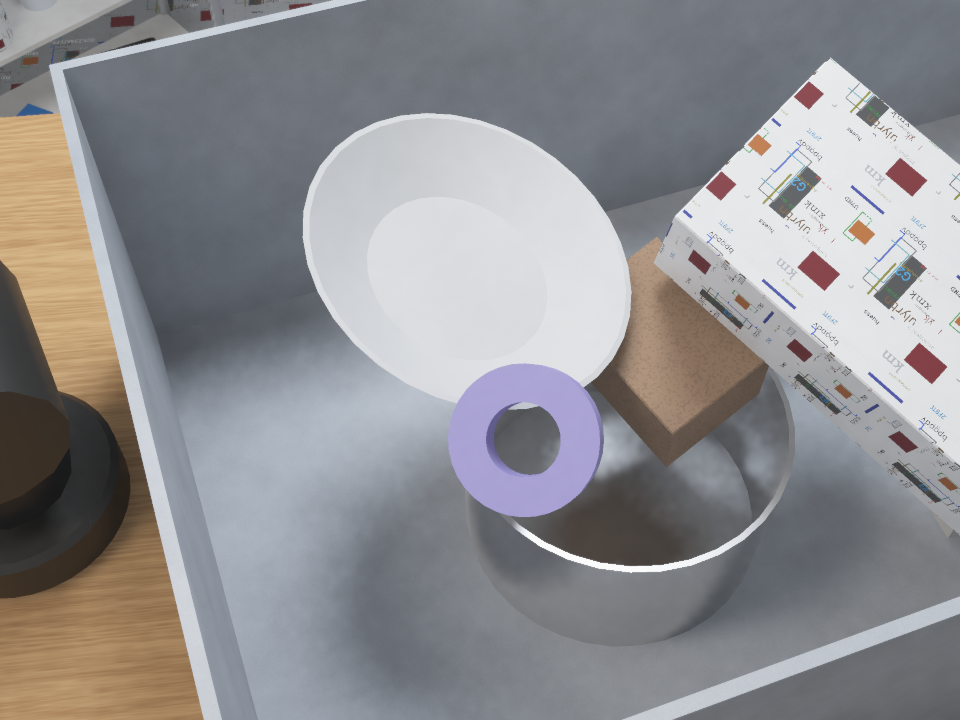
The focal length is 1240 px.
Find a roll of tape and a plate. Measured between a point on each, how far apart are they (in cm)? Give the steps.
Roll of tape: pixel (483, 457), depth ~ 52.5 cm
Plate: pixel (464, 254), depth ~ 61.3 cm
Gap in the image plane ~ 9.4 cm
Depth gap = 61.3 - 52.5 = 8.8 cm
Distance = sqrt(gap in the image plane**2 + depth gap**2) = sqrt(9.4**2 + 8.8**2) = 12.9 cm
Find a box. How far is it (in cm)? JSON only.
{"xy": [675, 364], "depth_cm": 60.2}
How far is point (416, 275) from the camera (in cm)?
59.7
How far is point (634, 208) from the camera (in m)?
0.84
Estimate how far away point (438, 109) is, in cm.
71.1
